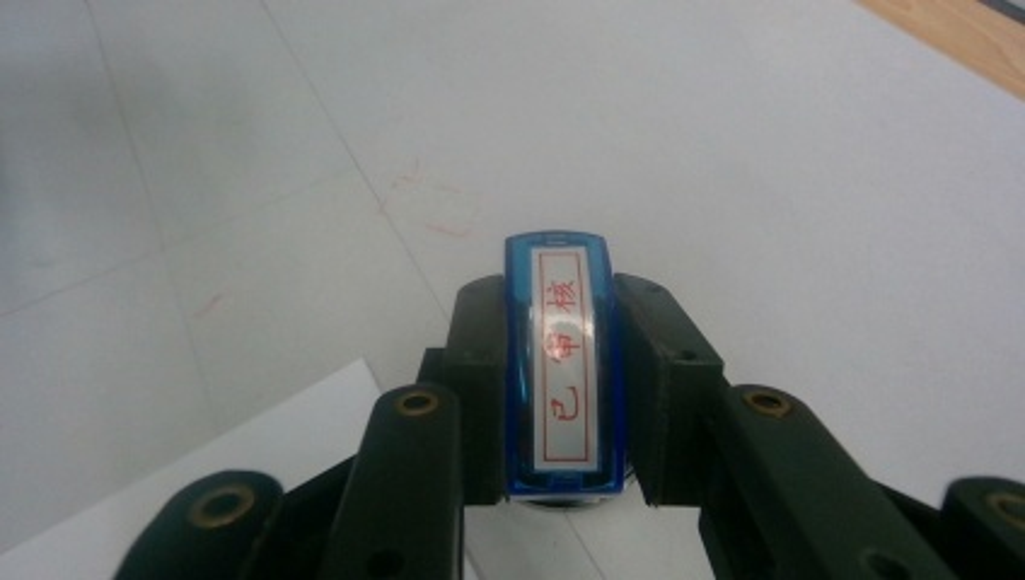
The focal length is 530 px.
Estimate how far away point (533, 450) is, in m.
0.087
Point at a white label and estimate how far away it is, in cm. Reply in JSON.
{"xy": [559, 308], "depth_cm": 9.3}
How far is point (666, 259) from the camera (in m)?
0.220
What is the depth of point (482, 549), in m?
0.166
